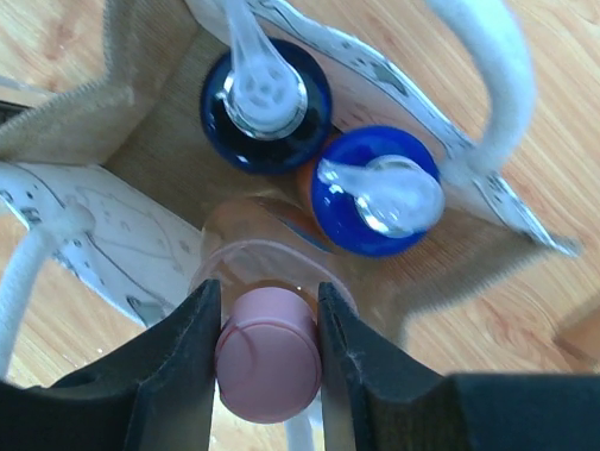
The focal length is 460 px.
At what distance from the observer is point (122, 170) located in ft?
1.04

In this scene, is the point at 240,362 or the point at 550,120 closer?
the point at 240,362

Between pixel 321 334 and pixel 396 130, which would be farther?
pixel 396 130

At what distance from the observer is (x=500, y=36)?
0.301ft

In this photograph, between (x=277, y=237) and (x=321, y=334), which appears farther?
(x=277, y=237)

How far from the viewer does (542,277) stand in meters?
0.35

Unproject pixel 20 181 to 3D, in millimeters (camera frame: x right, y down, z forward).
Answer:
(-113, -18, 183)

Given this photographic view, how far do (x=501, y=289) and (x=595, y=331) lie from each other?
0.228 ft

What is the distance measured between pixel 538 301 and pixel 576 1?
21.3 centimetres

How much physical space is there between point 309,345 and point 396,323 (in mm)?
81

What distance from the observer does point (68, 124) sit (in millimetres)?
191

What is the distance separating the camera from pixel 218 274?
0.16 metres

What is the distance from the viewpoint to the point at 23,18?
0.30m

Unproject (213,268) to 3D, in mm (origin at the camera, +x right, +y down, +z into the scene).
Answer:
(-30, 15, 162)

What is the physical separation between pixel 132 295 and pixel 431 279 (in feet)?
0.42

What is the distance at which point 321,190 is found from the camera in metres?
0.19

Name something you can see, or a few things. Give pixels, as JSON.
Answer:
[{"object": "clear bottle", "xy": [266, 361]}]

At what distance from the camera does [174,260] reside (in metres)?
0.25
